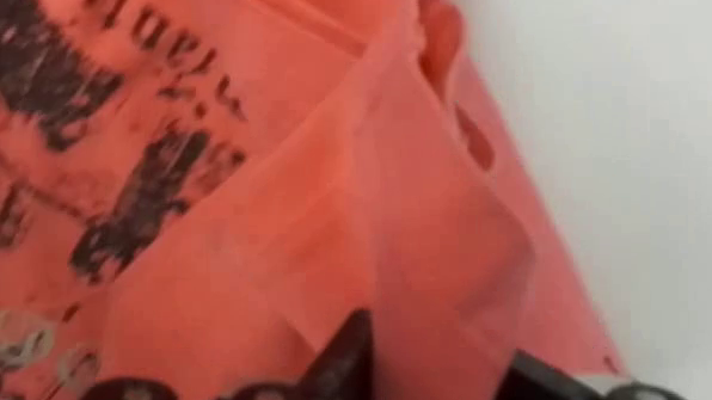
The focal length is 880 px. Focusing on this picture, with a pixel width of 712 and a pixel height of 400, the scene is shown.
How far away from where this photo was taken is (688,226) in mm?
262

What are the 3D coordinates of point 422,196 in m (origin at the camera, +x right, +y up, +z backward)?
(0.010, 0.000, -0.145)

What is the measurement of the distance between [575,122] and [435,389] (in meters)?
0.127

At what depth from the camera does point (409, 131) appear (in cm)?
14.7

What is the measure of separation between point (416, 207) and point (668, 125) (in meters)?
0.130

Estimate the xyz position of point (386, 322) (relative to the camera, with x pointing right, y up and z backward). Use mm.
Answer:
(5, -21, -149)

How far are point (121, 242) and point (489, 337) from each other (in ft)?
0.511

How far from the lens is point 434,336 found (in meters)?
0.145

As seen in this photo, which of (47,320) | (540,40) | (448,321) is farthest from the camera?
(47,320)

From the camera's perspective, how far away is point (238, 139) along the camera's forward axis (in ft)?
0.826

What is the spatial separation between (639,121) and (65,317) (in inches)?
7.16

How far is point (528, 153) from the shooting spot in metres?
0.254

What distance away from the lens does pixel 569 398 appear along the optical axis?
0.128 meters

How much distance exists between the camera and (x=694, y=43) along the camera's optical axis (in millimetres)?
243

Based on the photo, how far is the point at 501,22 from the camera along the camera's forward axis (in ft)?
0.789

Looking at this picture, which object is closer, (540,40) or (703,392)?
(540,40)

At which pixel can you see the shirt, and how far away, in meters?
(40, 66), 0.247 meters

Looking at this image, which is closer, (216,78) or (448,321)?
(448,321)
